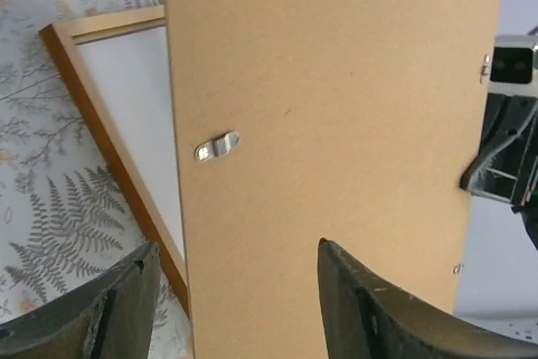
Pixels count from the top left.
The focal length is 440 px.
Distance from the claw tips to the small metal clip @ x=217, y=148 is estimated at 5.4 centimetres.
